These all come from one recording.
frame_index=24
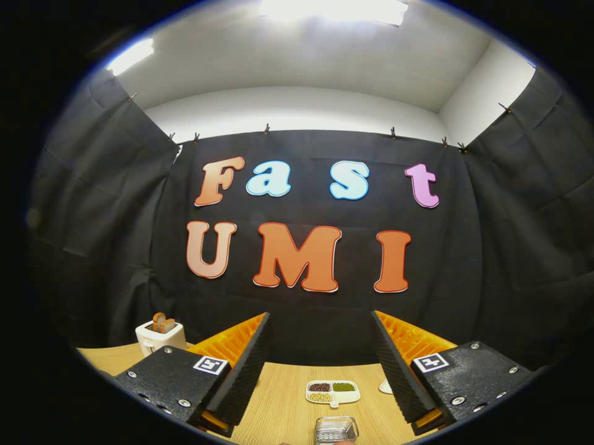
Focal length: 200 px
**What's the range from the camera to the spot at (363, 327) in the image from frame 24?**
approx. 26.5 inches

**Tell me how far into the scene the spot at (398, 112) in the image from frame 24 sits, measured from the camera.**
approx. 48.2 inches

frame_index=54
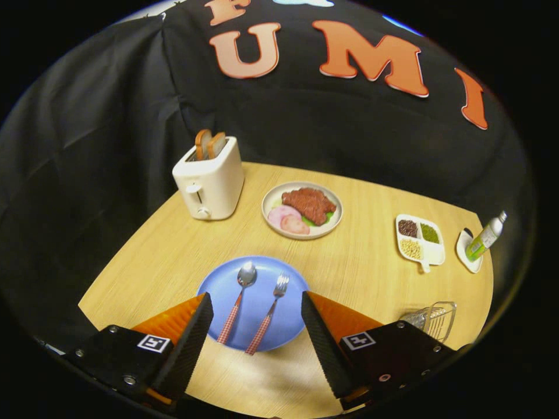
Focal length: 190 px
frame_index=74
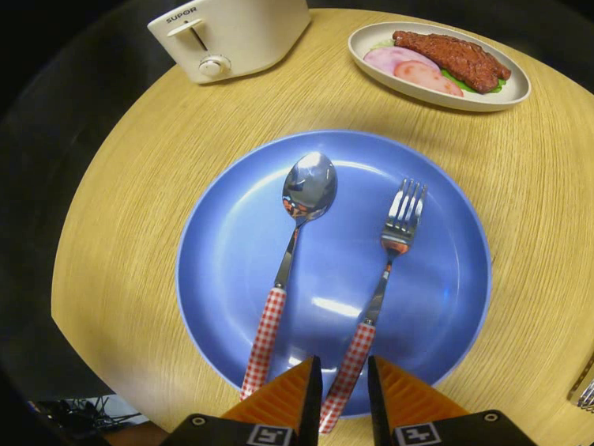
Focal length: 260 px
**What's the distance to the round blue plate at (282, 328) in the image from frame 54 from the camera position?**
approx. 9.9 inches

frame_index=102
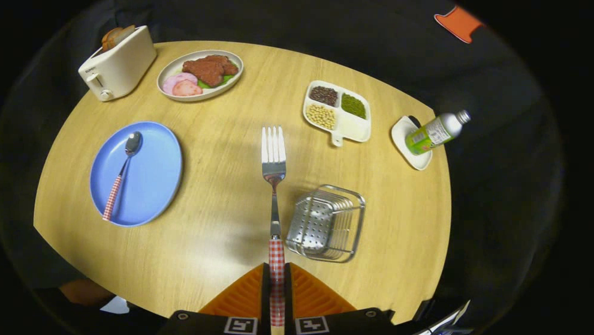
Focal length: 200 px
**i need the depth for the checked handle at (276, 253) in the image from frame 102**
approx. 5.2 inches

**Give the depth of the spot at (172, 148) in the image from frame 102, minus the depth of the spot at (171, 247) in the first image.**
-24.6 inches

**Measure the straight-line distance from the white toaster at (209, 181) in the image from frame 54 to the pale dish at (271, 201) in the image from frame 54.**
approx. 7.6 inches

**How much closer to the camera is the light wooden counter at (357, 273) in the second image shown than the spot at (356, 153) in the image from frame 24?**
23.3 inches

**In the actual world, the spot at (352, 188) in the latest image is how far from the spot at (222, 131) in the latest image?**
approx. 10.4 inches

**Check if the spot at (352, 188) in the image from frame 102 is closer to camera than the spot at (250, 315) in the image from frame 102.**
no

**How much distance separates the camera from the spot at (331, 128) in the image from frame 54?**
approx. 22.4 inches

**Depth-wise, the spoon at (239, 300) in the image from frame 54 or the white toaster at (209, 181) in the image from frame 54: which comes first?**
the spoon

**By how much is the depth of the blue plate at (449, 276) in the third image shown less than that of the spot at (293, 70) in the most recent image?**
11.8 inches

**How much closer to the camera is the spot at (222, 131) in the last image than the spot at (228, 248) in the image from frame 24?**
20.6 inches

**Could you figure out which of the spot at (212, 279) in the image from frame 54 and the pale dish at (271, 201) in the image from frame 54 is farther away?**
the pale dish at (271, 201) in the image from frame 54

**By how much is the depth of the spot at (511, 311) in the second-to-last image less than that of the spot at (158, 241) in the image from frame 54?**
11.2 inches

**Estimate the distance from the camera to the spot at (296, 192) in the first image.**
approx. 35.2 inches

